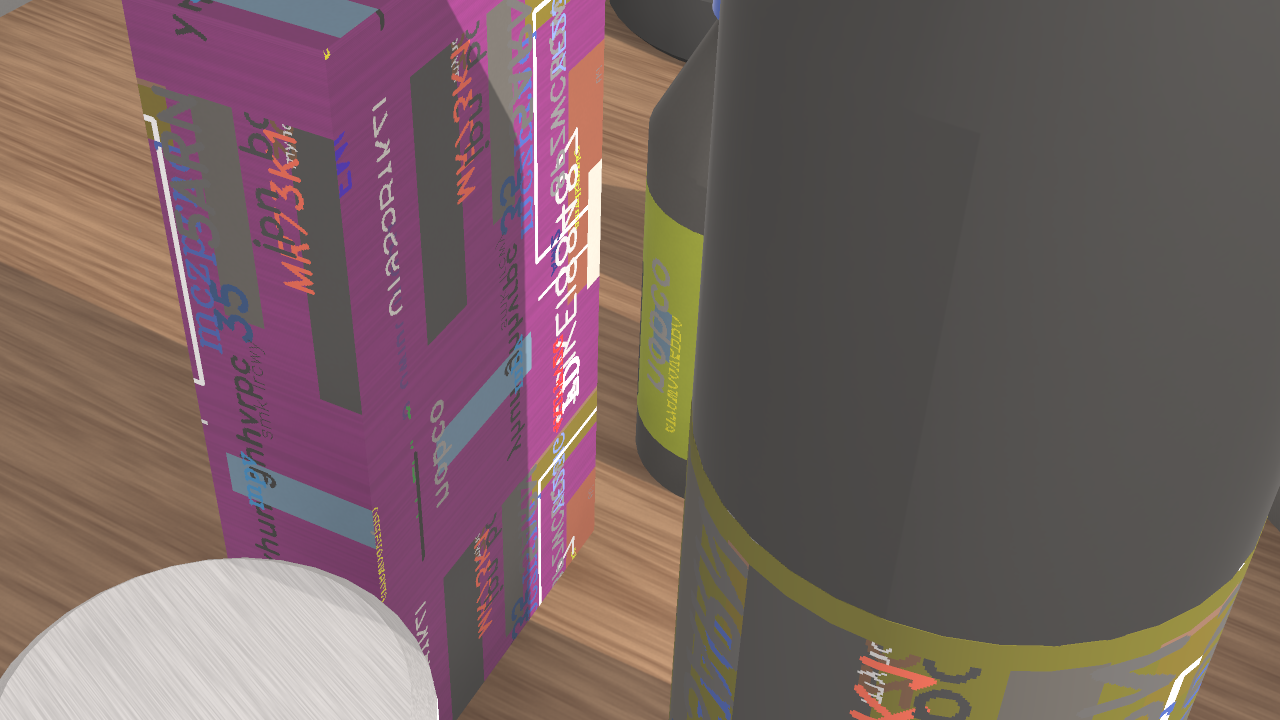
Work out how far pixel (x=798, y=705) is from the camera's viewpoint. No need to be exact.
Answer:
10 inches
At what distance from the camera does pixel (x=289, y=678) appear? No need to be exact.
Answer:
10 inches
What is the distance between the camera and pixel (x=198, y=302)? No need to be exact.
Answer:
12 inches
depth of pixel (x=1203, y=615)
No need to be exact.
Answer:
9 inches
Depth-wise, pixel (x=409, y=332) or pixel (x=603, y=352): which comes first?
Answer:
pixel (x=409, y=332)
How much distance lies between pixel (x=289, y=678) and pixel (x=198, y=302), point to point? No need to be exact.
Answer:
3 inches
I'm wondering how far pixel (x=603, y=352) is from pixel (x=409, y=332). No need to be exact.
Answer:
8 inches
